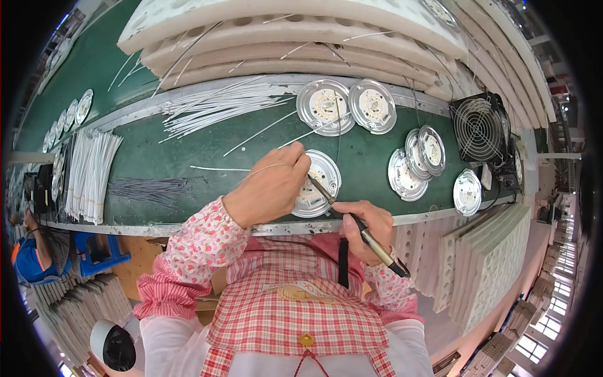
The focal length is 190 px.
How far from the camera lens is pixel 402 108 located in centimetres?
32.4

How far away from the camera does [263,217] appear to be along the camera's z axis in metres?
0.248

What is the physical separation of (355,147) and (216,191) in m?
0.247

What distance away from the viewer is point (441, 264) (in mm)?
547

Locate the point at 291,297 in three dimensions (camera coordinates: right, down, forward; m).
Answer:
(-0.012, 0.136, 0.238)

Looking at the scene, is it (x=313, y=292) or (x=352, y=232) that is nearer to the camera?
(x=352, y=232)

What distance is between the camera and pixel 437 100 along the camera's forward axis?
33.1 centimetres

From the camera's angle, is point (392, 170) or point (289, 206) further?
point (392, 170)

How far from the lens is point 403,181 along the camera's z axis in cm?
33.3

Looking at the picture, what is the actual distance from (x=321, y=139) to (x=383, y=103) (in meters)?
0.147

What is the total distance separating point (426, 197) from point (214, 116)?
17.24 inches

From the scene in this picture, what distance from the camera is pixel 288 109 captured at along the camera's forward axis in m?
0.298

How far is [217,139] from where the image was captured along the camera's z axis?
287 millimetres

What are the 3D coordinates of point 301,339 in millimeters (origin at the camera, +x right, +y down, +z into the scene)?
(0, 163, 178)

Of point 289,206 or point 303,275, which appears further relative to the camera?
point 303,275

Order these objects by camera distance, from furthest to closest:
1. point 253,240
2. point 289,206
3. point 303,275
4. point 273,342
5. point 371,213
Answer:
point 253,240 > point 303,275 > point 289,206 > point 371,213 > point 273,342

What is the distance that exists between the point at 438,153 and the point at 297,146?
1.033 ft

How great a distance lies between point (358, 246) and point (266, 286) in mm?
154

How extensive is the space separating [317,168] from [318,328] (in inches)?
9.23

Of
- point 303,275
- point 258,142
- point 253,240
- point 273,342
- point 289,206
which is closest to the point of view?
point 273,342

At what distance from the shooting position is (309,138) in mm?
308

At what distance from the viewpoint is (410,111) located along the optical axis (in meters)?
0.330

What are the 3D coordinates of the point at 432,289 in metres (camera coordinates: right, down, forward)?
(0.570, 0.402, 0.623)
